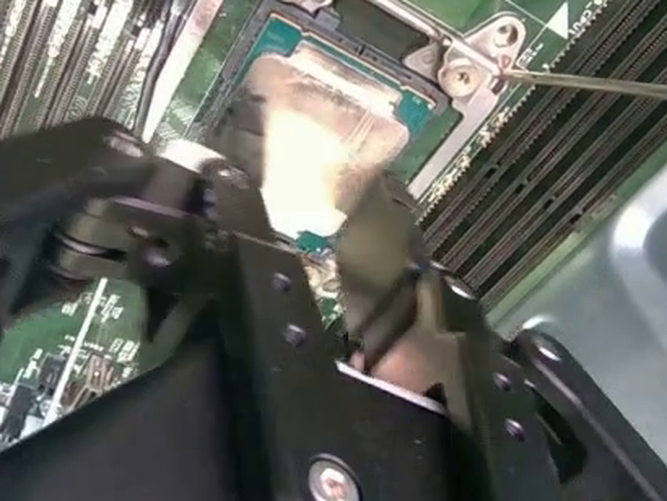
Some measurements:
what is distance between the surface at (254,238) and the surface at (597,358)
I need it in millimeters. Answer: 116 mm
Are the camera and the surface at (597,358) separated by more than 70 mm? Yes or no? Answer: yes
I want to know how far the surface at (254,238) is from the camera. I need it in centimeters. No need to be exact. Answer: 10 cm
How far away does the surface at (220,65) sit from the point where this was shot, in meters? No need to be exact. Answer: 0.15 m
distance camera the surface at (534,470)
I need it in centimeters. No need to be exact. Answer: 8 cm
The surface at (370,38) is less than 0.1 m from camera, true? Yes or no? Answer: no
